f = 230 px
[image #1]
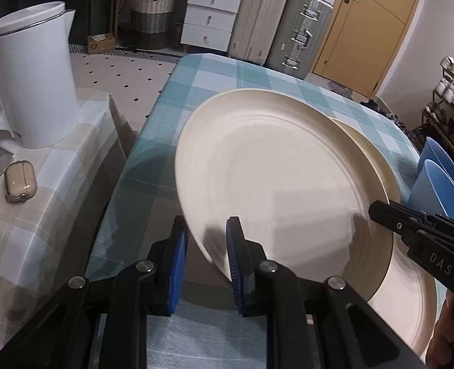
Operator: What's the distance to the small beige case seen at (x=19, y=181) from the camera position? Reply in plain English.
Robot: About 24.4 cm.
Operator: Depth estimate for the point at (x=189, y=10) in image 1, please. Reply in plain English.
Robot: 139.5 cm, roughly.
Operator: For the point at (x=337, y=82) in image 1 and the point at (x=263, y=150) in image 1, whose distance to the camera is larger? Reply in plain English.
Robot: the point at (x=337, y=82) in image 1
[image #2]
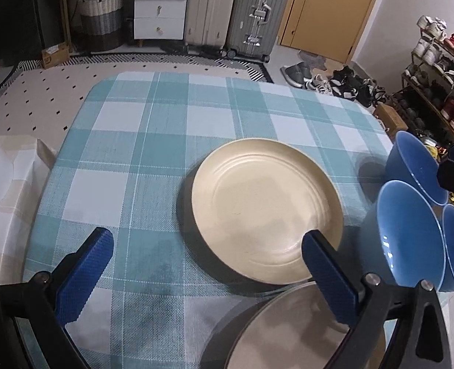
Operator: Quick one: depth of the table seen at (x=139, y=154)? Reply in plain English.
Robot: Roughly 33.2 cm.
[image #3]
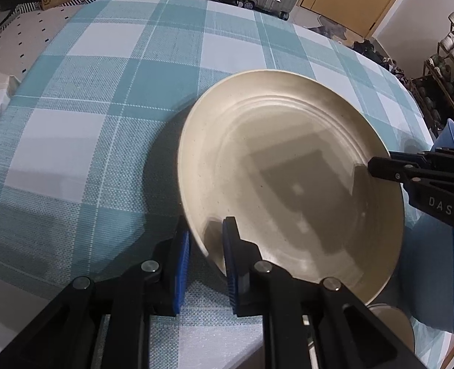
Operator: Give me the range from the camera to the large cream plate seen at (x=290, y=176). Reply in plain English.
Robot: It's roughly 18.1 cm from the lens.
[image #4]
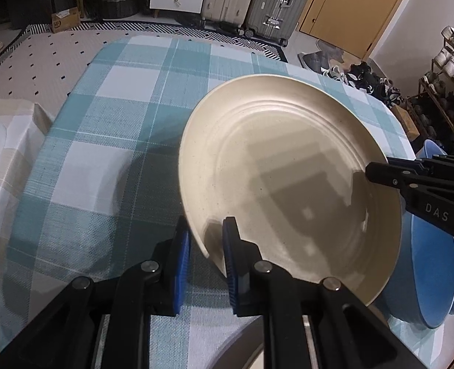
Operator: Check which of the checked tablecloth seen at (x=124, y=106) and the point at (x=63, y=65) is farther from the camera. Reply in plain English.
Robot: The point at (x=63, y=65) is further.
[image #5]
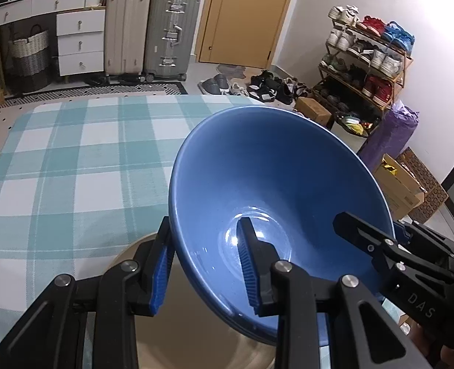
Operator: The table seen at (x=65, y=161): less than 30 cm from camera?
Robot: no
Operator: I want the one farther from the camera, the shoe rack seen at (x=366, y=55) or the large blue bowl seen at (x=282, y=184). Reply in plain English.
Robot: The shoe rack sits farther back.
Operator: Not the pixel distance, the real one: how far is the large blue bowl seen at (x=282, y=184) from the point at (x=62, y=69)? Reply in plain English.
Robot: 208.4 cm or so.
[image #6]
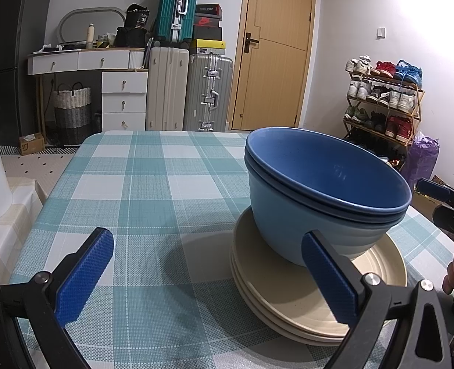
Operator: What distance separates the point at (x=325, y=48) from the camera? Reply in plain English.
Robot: The depth is 247.0 cm.
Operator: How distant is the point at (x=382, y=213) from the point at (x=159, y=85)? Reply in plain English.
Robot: Roughly 196.3 cm in a straight line.
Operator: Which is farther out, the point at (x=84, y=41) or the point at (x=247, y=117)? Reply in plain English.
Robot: The point at (x=247, y=117) lies farther out.
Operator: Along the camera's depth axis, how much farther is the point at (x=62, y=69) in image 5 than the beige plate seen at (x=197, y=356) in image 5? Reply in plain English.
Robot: About 113.3 cm.
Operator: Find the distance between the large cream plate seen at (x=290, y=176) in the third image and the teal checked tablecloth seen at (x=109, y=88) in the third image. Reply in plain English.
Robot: About 18.8 cm.
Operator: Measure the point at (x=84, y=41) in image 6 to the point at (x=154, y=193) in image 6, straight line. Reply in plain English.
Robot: They're about 224.9 cm apart.
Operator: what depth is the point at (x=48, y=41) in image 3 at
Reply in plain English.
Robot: That's 76.7 cm.
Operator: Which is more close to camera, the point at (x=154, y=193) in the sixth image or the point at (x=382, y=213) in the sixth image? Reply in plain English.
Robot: That would be the point at (x=382, y=213) in the sixth image.
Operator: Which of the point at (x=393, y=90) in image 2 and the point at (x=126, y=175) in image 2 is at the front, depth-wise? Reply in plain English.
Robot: Closer: the point at (x=126, y=175) in image 2
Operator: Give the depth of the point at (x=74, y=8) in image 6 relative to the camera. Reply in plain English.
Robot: Looks like 137.2 cm.
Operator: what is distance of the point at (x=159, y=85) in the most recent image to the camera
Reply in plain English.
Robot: The camera is 175.4 cm from the point at (x=159, y=85) in the most recent image.
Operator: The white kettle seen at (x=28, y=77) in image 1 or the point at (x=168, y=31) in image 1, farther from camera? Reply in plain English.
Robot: Farther: the point at (x=168, y=31) in image 1
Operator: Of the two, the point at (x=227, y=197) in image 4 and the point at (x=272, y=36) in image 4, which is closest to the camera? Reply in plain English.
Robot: The point at (x=227, y=197) in image 4 is closer to the camera.
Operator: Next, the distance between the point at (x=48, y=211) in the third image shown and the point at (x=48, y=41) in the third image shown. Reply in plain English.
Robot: Around 134.3 cm, point to point.
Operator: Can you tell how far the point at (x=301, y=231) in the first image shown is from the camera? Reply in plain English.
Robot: The depth is 17.8 cm.
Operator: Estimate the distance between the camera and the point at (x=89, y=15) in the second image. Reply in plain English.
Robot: Its depth is about 113.8 cm.
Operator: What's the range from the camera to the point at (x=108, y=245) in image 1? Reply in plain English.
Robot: Looks like 18.7 cm.
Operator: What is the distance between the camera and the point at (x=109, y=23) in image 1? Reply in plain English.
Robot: I'd say 154.8 cm.
